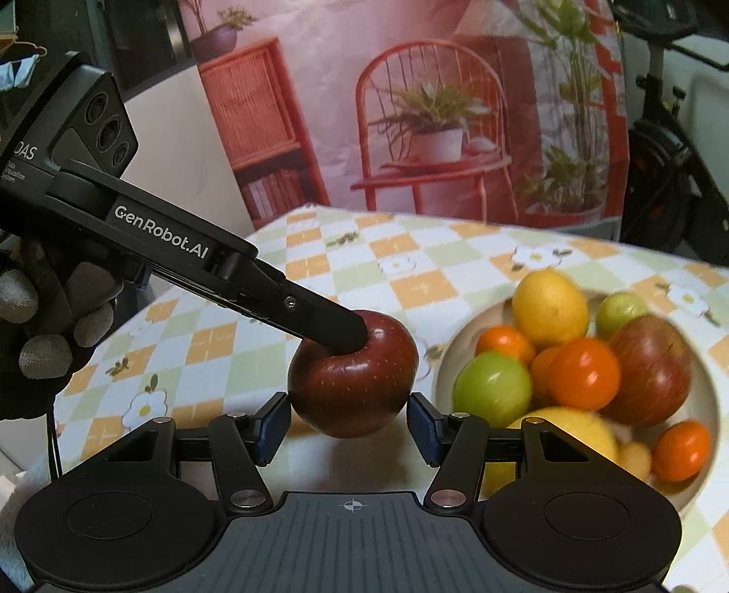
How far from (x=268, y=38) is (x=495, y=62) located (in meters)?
0.572

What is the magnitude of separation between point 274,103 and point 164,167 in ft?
1.883

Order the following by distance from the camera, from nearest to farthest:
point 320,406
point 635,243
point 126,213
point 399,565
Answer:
point 399,565 < point 126,213 < point 320,406 < point 635,243

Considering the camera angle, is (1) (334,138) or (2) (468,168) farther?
(2) (468,168)

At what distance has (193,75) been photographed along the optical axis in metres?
0.822

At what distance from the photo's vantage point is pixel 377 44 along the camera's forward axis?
608 millimetres

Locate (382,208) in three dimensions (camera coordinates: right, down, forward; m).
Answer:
(0.088, -0.297, 0.870)

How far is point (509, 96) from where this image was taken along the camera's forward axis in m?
0.689

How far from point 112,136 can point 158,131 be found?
1.104 metres

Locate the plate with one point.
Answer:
(711, 411)

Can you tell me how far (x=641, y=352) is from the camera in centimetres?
12.4

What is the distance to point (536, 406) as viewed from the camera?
163 millimetres

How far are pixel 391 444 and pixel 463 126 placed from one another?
838mm

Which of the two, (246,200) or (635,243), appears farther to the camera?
(635,243)

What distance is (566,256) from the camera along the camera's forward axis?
0.311 meters

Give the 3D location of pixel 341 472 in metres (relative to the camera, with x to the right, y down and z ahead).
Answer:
(-0.005, 0.091, 0.189)

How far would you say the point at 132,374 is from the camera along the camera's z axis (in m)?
0.320

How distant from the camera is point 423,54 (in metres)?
0.626
